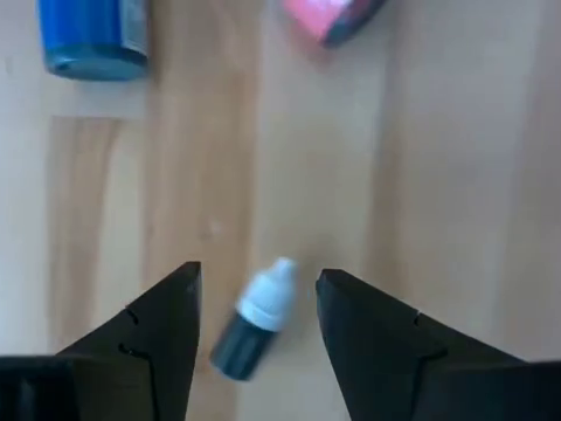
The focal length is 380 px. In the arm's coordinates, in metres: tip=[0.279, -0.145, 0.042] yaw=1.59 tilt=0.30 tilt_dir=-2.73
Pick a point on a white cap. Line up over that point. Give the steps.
White cap: pixel (265, 299)
Going straight down, the gripper lands at: (264, 256)
Error right in the picture ≈ 0.001 m
Error up in the picture ≈ -0.015 m
Picture right, in the arm's axes = (cos(yaw), sin(yaw)) = (cos(1.59), sin(1.59)) = (-0.019, 1.000)
Picture up, in the arm's axes = (-sin(yaw), cos(yaw)) = (-1.000, -0.019)
Move = error right · picture right + error up · picture up = 0.001 · (-0.019, 1.000) + (-0.015) · (-1.000, -0.019) = (0.015, 0.001) m
Goal = tip + move = (0.279, -0.145) + (0.015, 0.001) = (0.294, -0.144) m
Length of the move = √(0.015² + 0.001²) = 0.015 m
Lined up to begin with (within 0.02 m)? 0.015 < 0.02, so yes
